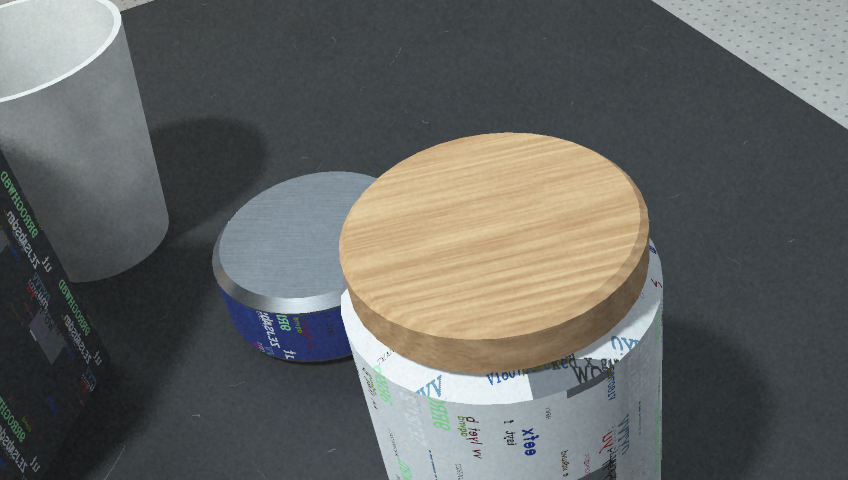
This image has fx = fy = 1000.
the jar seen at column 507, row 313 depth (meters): 0.218
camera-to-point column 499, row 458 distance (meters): 0.238
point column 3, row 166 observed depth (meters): 0.344
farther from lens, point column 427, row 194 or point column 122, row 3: point column 122, row 3
